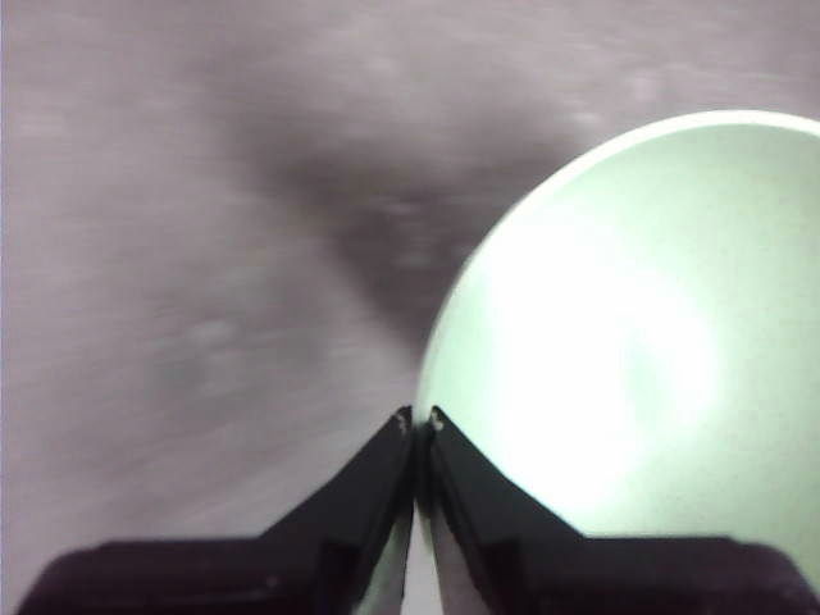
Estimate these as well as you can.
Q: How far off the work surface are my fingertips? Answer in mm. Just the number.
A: 182
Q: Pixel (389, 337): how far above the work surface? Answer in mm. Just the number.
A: 0
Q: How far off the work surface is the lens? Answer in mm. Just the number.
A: 318
